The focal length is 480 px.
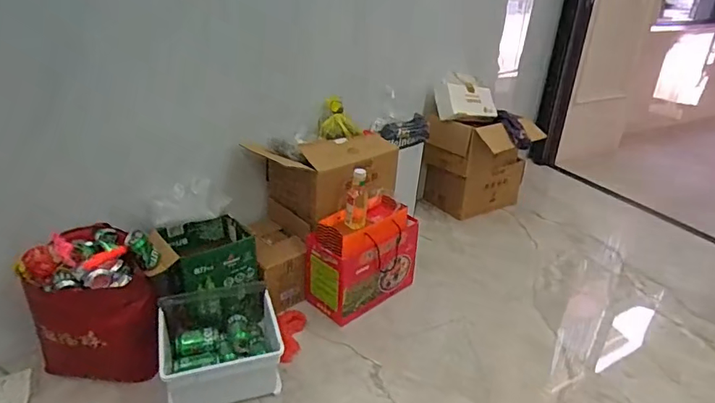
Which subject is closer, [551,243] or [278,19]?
[278,19]

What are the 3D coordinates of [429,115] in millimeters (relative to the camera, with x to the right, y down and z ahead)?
(323, -384, 2153)

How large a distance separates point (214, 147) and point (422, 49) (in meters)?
1.126

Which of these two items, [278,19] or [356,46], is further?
[356,46]

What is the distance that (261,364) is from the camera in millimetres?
1333

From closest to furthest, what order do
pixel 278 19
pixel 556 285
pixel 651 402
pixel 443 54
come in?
pixel 651 402
pixel 278 19
pixel 556 285
pixel 443 54

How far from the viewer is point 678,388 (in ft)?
4.755

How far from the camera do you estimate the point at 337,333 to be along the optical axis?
1606mm

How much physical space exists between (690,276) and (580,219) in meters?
0.563

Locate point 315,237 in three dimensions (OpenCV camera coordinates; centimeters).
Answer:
(-14.0, 12.0, 161.3)

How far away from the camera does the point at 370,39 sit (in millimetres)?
2041

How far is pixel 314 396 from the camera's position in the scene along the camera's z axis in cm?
136.5

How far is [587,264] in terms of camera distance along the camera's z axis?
2.058 meters

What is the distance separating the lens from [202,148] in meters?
1.475

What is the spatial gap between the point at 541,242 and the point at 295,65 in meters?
1.317

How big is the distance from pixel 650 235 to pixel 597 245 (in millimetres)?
309

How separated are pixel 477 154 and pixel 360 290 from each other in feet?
3.061

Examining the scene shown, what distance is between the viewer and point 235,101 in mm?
1578

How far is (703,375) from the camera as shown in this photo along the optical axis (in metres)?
1.502

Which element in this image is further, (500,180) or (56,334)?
(500,180)

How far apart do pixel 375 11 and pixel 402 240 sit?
99.8 cm

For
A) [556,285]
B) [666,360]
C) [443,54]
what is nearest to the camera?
[666,360]

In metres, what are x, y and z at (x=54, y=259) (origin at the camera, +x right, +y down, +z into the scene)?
(-0.760, 0.144, 1.205)
